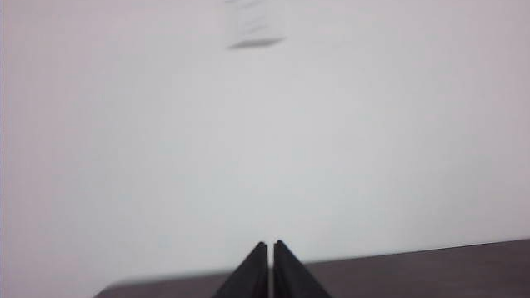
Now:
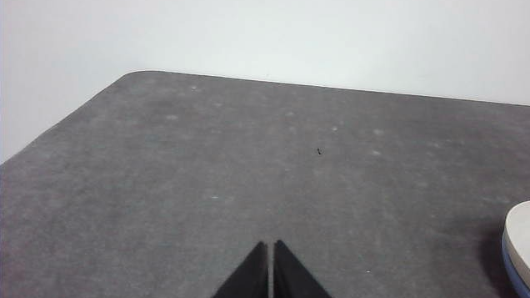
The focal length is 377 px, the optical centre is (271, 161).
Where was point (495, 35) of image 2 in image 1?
[405, 202]
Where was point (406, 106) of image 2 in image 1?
[349, 277]
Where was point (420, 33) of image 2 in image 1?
[344, 212]
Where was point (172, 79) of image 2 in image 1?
[133, 294]
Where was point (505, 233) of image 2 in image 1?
out of view
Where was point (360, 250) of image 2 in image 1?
out of view
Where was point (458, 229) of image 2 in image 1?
out of view
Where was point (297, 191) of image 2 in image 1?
out of view
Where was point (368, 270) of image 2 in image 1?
out of view
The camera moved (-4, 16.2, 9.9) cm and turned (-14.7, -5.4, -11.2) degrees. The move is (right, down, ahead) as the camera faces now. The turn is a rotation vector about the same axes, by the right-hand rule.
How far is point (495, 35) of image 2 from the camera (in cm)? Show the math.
Same point in image 1: (405, 202)
Lens distortion: small
With the camera's turn undone = (405, 202) rotated by (14.7, 5.4, 11.2) degrees = (444, 135)
Parallax in y = 135 - 35 = 100 px
Pixels from centre = 135 - 161 = -26 px
Depth = (focal length × move down - pixels from centre × move ahead) / parallax = (377 × 16.2 - (-26) × 9.9) / 100 = (6107.4 - (-257.4)) / 100 = 6364.8 / 100 = 63.6 cm
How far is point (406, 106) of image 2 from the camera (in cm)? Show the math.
Same point in image 1: (349, 277)
Lens distortion: small
With the camera's turn undone = (349, 277) rotated by (14.7, 5.4, 11.2) degrees = (368, 194)
Parallax in y = 194 - 106 = 88 px
Pixels from centre = 194 - 161 = 33 px
Depth = (focal length × move down - pixels from centre × move ahead) / parallax = (377 × 16.2 - 33 × 9.9) / 88 = (6107.4 - 326.7) / 88 = 5780.7 / 88 = 65.7 cm
